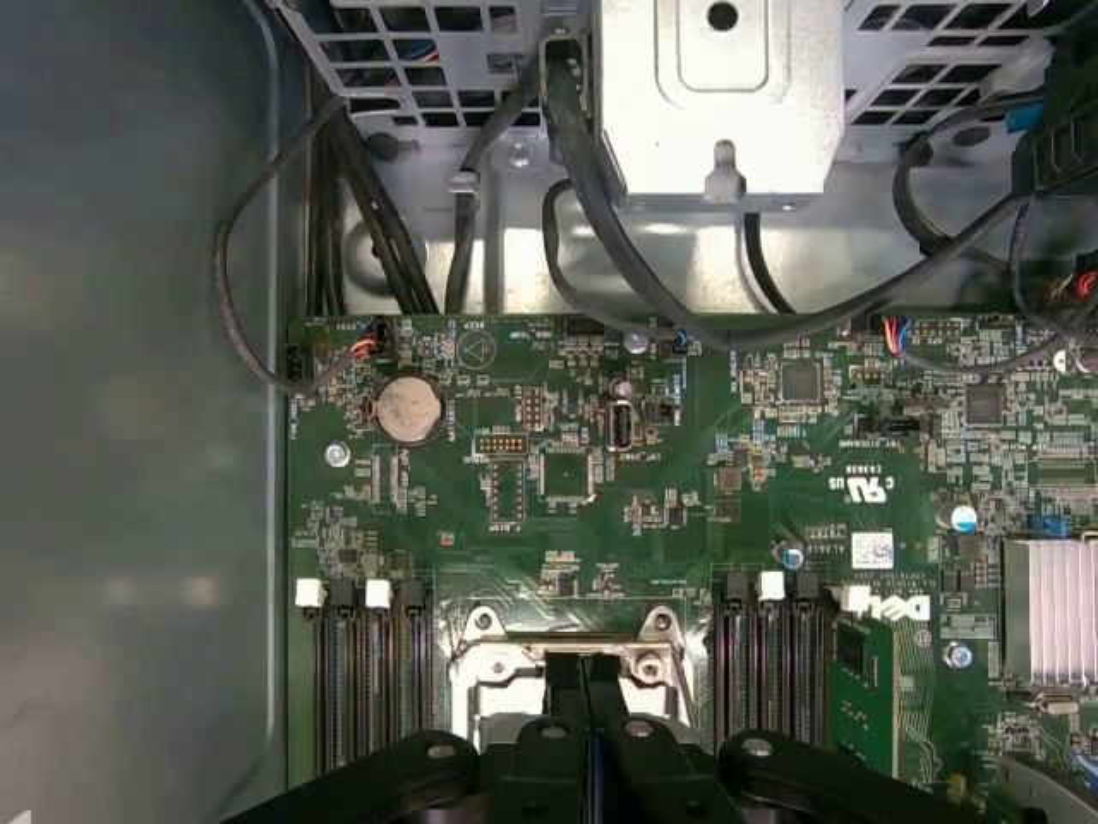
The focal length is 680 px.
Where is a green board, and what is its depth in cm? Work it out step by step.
Location: (820, 447)
Edges: (286, 544), (999, 568)
Apparent size = sqrt((999 - 286)^2 + (568 - 544)^2) = 713 px
Physical size: about 22.5 cm
Distance = focal length * physical size / apparent size = 680 * 22.5 / 713 = 21.5 cm
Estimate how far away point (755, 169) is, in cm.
13.3
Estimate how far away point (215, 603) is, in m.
0.176
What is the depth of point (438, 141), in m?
0.231
